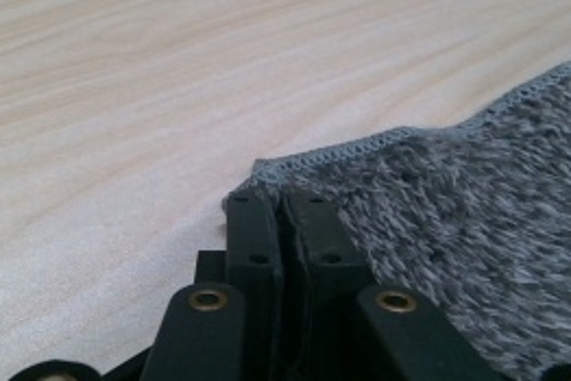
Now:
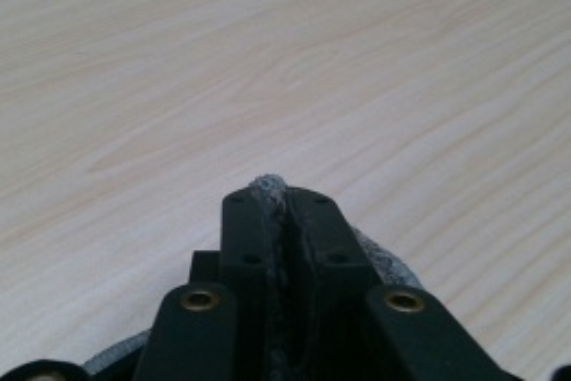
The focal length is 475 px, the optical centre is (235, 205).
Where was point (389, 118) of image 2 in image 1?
out of view
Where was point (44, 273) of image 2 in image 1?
[278, 56]
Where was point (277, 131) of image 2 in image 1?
out of view
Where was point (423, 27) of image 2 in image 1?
out of view
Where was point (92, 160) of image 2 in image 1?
out of view
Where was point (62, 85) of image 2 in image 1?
out of view
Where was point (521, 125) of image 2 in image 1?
out of view
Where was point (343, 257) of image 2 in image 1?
on the gripper
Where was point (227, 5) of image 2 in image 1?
out of view
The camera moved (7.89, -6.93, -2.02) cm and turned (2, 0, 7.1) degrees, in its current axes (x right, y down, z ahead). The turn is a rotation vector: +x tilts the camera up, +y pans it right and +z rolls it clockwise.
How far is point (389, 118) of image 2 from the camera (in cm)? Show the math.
Same point in image 1: out of view, so can't triangulate
Estimated depth: about 21.5 cm
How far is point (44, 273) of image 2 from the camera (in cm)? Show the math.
Same point in image 1: (278, 56)
Lens distortion: small
With the camera's turn undone = (278, 56) rotated by (-2, 0, -7.1) degrees = (260, 70)
Disparity in x = 260 - 44 = 216 px
Pixels from centre = 260 - 235 = 25 px
Depth = (focal length * move right - pixels from centre * move ahead) / disparity = (475 * 7.89 - 25 * (-2.02)) / 216 = (3747.75 - (-50.5)) / 216 = 3798.25 / 216 = 17.6 cm
